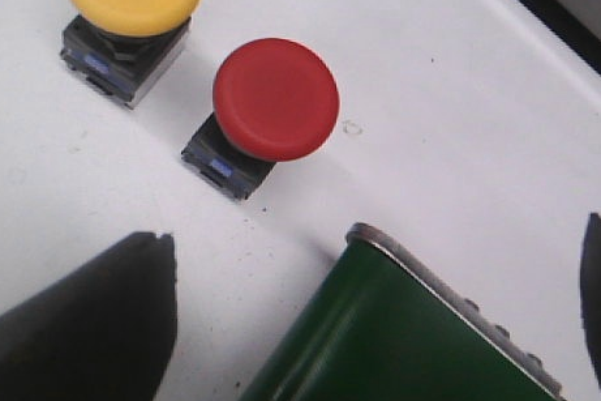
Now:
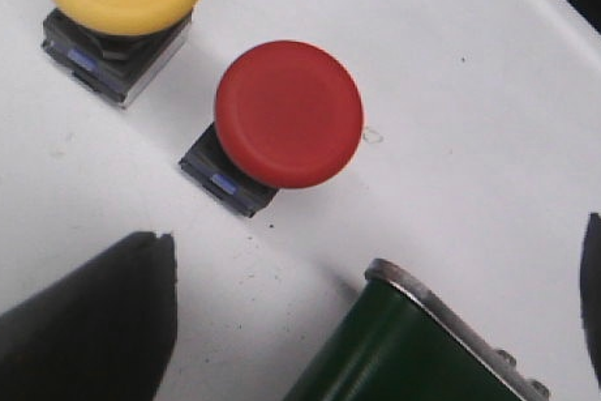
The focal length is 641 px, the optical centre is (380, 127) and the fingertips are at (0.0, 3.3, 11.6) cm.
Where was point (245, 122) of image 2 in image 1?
[239, 105]
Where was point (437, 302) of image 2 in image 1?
[408, 255]
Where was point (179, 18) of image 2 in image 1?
[180, 22]
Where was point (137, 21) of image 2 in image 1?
[146, 24]
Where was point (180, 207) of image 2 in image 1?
[183, 194]
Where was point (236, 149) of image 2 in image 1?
[232, 128]
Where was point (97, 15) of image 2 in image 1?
[112, 18]
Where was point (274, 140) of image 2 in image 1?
[264, 119]
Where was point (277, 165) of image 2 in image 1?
[267, 141]
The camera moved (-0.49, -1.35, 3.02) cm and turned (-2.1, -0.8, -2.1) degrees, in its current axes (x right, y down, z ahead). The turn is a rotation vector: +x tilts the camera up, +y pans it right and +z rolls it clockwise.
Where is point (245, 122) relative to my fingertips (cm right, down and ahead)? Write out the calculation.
Match in image 1: (239, 105)
Lens distortion: small
Corrected for the turn = (239, 105) rotated by (2.1, 0.8, 2.1) degrees = (249, 77)
Shift in y = 77 - 122 = -45 px
Pixels from centre = 77 - 127 = -50 px
Depth = (focal length · move down - pixels from centre · move ahead) / shift = (641 · (-1.35) - (-50) · 3.02) / (-45) = (-865.35 - (-151)) / (-45) = -714.35 / (-45) = 15.9 cm
Right of the camera = (x - centre x) · depth / focal length = (245 - 380) · 15.9 / 641 = -3.3 cm
Down from the camera = (y - centre y) · depth / focal length = (122 - 127) · 15.9 / 641 = -0.1 cm
Offset = (right, down, depth) - fingertips = (-3.3, -0.1, 15.9) - (0.0, 3.3, 11.6) = (-3.3, -3.4, 4.3) cm
Would the fingertips close on that exact spot? no
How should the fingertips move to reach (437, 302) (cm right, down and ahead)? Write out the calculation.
Match in image 1: (408, 255)
Lens distortion: small
Corrected for the turn = (408, 255) rotated by (2.1, 0.8, 2.1) degrees = (413, 232)
Shift in y = 232 - 302 = -70 px
Pixels from centre = 232 - 127 = 105 px
Depth = (focal length · move down - pixels from centre · move ahead) / shift = (641 · (-1.35) - 105 · 3.02) / (-70) = (-865.35 - 317.1) / (-70) = -1182.45 / (-70) = 16.9 cm
Right of the camera = (x - centre x) · depth / focal length = (437 - 380) · 16.9 / 641 = 1.5 cm
Down from the camera = (y - centre y) · depth / focal length = (302 - 127) · 16.9 / 641 = 4.6 cm
Offset = (right, down, depth) - fingertips = (1.5, 4.6, 16.9) - (0.0, 3.3, 11.6) = (1.5, 1.3, 5.3) cm
Would the fingertips close on that exact spot? no
